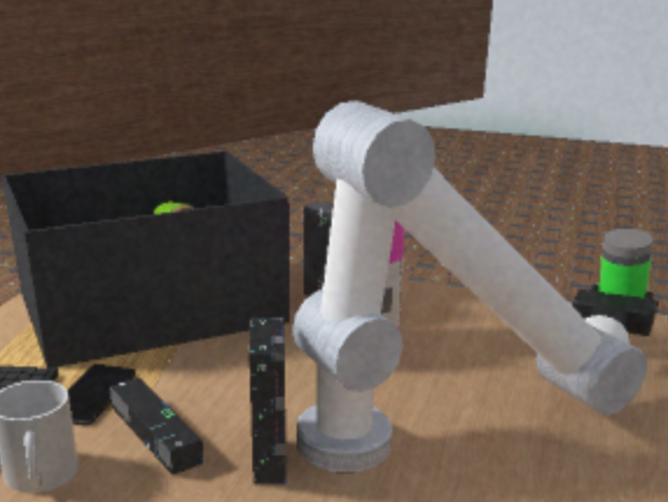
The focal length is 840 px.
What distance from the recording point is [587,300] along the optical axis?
48.34 inches

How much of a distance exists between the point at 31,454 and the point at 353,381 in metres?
0.379

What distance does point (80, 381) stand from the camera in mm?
1211

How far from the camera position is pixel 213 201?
160.8cm

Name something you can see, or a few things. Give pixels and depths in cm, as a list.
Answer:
- box [267,400]: 96.3 cm
- bottle [627,262]: 123.5 cm
- phone [94,391]: 118.7 cm
- mug [33,442]: 93.7 cm

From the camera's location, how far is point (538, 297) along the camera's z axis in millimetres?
1026

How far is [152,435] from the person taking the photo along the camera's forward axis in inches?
41.05

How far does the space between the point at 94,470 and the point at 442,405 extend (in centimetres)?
48.6

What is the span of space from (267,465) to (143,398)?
22.2 centimetres

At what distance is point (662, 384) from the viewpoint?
4.115 feet

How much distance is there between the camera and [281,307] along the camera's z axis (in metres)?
1.403

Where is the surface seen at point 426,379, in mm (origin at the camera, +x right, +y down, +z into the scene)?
(138, 194, 1254)

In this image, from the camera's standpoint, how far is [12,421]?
94.5 centimetres

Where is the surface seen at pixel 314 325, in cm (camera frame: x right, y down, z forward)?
(-2.4, 9.1, 100.8)
